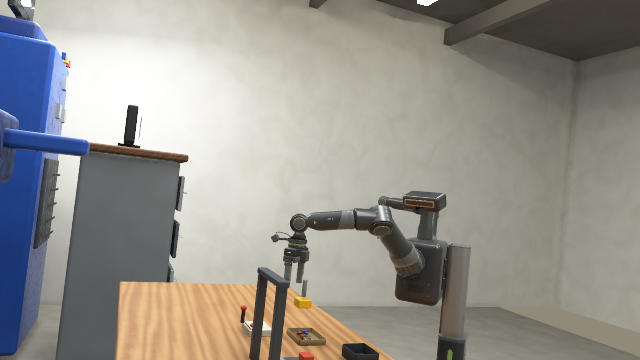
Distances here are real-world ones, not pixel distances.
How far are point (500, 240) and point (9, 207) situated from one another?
6.619 metres

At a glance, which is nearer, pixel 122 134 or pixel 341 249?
pixel 122 134

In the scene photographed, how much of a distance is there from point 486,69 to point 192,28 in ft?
14.850

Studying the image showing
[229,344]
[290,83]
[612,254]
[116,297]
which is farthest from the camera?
[612,254]

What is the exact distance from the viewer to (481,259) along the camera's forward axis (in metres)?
7.262

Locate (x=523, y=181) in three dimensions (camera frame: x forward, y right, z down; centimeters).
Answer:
(759.6, 336.8, 2.5)

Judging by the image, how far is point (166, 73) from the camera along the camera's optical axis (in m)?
5.390

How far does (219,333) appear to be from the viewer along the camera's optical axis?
1859mm

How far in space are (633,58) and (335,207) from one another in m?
5.269

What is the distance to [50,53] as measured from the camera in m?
3.584

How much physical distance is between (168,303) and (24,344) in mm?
2410

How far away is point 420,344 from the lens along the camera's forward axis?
4932 mm

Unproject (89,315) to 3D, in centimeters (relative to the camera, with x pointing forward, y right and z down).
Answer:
(334.4, -167.9, 98.7)

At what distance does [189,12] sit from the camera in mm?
5487

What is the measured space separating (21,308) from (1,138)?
1780mm

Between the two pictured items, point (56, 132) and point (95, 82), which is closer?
point (56, 132)

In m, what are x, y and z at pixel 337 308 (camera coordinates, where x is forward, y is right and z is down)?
(6.152, 0.235, 1.722)

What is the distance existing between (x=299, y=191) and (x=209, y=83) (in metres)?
1.769

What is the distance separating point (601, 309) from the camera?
7.171 meters

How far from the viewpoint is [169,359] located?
1.533 meters

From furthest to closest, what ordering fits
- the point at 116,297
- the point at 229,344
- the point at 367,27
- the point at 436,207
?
the point at 367,27 > the point at 116,297 > the point at 436,207 > the point at 229,344

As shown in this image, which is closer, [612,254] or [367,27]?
[367,27]

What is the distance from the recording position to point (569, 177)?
794.7 cm
